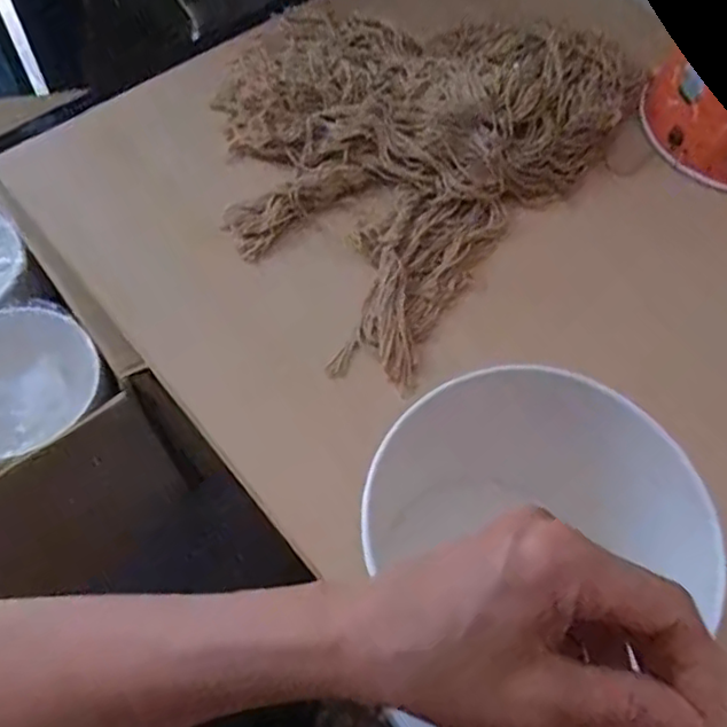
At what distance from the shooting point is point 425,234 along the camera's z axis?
22.09 inches

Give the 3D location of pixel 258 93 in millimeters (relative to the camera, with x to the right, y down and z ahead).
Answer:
(-89, -230, 617)

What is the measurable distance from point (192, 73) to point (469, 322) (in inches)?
13.31

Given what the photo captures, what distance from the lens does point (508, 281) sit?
561mm

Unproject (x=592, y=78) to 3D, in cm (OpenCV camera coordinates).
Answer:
(19.4, -24.1, 61.4)

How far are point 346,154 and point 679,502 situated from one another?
0.375 m

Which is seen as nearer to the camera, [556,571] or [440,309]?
[556,571]

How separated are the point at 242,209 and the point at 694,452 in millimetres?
401

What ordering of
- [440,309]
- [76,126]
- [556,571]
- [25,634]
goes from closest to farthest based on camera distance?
[556,571]
[25,634]
[440,309]
[76,126]

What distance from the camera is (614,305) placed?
579 mm

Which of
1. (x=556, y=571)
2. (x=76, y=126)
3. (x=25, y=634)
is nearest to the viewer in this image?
(x=556, y=571)

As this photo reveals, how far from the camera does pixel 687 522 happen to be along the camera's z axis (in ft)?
1.097

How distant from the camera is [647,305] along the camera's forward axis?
582mm

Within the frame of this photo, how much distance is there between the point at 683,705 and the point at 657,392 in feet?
1.180

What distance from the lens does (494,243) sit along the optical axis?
56.9 cm

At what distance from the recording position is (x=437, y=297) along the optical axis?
53.7 centimetres

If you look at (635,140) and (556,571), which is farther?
(635,140)

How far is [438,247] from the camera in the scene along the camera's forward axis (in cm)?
55.8

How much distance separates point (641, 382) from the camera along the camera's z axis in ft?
1.872

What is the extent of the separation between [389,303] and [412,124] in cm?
16.8

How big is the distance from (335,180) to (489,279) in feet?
0.476

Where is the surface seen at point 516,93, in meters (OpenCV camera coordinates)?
(0.122, -0.216, 0.579)
